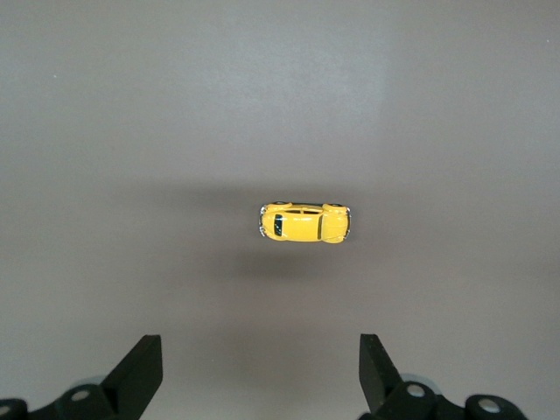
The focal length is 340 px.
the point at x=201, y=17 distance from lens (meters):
0.377
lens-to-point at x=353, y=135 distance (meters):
0.410
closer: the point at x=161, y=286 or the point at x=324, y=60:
point at x=324, y=60
